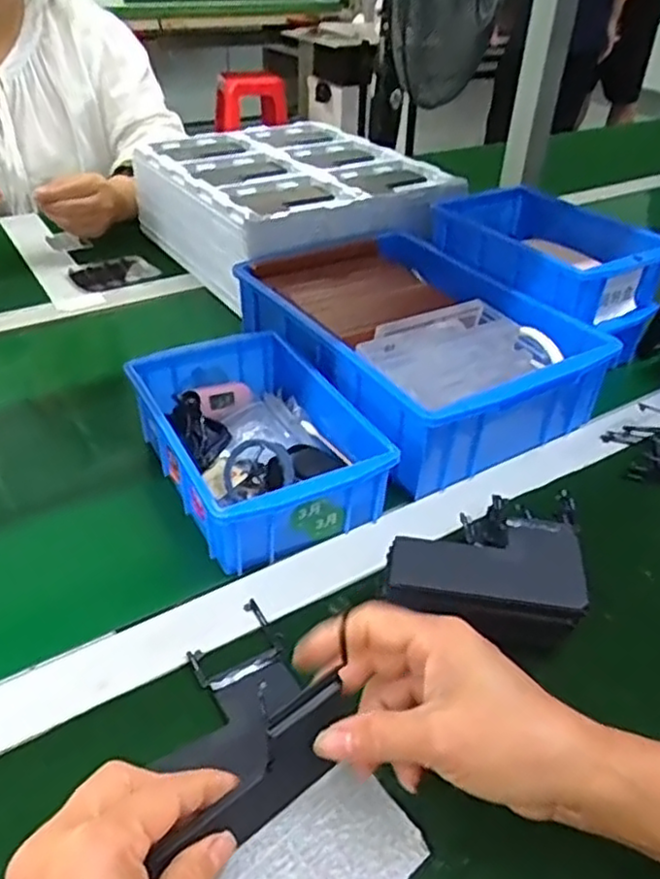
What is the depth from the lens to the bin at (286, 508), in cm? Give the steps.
Opposite edges: (225, 336), (310, 546)
Actual span across the line of sight ≈ 17.0 cm
Apparent span = √((310 − 225)² + (546 − 336)²) = 227 px
Focal length ≈ 690 px
Distance from the camera = focal length × actual span / apparent span = 690 × 17.0 / 227 = 51.7 cm
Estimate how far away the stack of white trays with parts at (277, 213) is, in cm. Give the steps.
Opposite edges: (157, 244), (463, 179)
Actual span across the line of sight ≈ 39.3 cm
Apparent span = √((463 − 157)² + (244 − 179)²) = 313 px
Distance from the camera = focal length × actual span / apparent span = 690 × 39.3 / 313 = 86.6 cm
